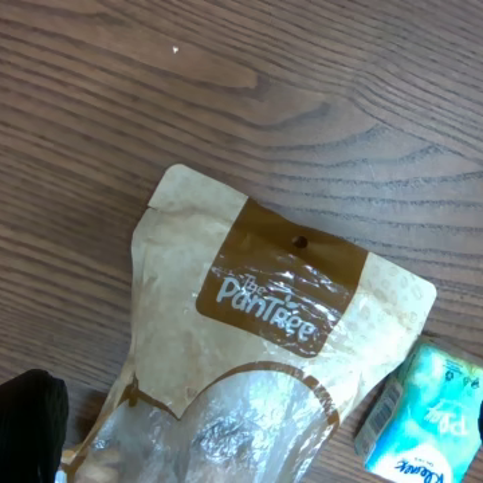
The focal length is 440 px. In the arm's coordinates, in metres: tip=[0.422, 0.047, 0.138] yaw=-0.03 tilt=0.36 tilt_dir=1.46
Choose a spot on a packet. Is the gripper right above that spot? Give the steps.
Packet: at (278, 315)
Going straight down, the gripper lands at: (260, 287)
Error right in the image ≈ 0.008 m
Error up in the image ≈ -0.015 m
Image right, in the arm's axes = (cos(yaw), sin(yaw)) = (cos(-0.03), sin(-0.03)) = (1.000, -0.030)
Image up, in the arm's axes = (-sin(yaw), cos(yaw)) = (0.030, 1.000)
Move = error right × image right + error up × image up = 0.008 × (1.000, -0.030) + (-0.015) × (0.030, 1.000) = (0.008, -0.015) m
New position = tip + move = (0.422, 0.047) + (0.008, -0.015) = (0.430, 0.032) m
Distance to move = √(0.008² + (-0.015)²) = 0.017 m
Lined up (within 0.02 m)? 0.017 < 0.02, so yes
